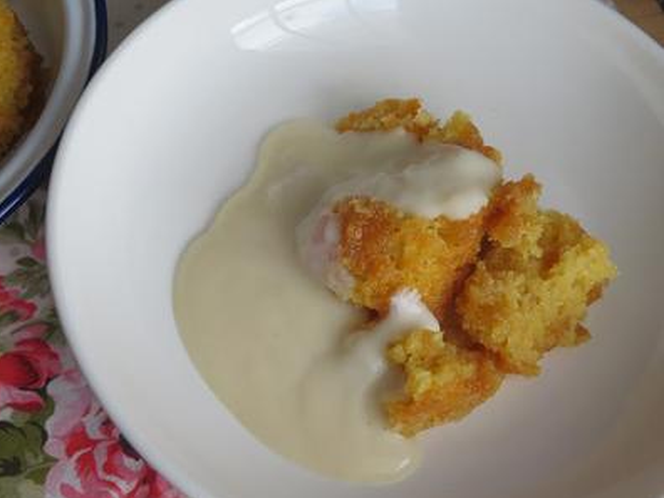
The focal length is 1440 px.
lens-to-steamed ginger pudding @ <379, 287> distance - 0.438 metres
width (the steamed ginger pudding @ <379, 287>) - 0.125 metres
